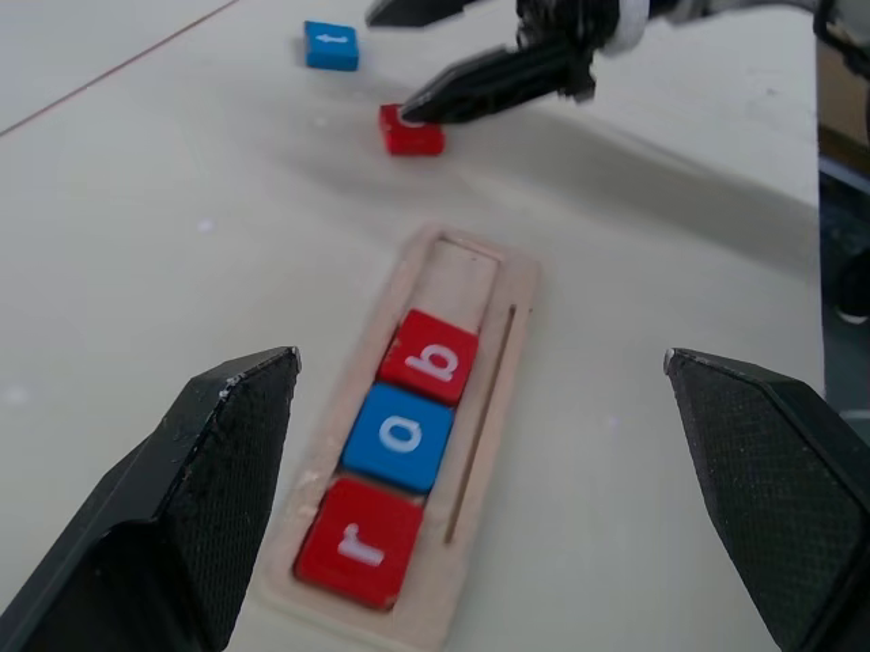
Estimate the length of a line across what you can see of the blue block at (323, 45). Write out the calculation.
True span ≈ 2.8 cm
Endpoints: (305, 43), (358, 49)
Apparent span = sqrt((358 - 305)^2 + (49 - 43)^2) = 53 px
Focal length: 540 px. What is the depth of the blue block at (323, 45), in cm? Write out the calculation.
Depth = focal length * true span / apparent span = 540 * 2.8 / 53 = 28.5 cm
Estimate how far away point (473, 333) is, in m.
0.213
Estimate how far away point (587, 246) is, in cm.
26.0
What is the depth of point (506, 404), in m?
0.201
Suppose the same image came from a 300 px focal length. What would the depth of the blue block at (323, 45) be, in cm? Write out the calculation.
Depth = focal length * true span / apparent span = 300 * 2.8 / 53 = 15.8 cm
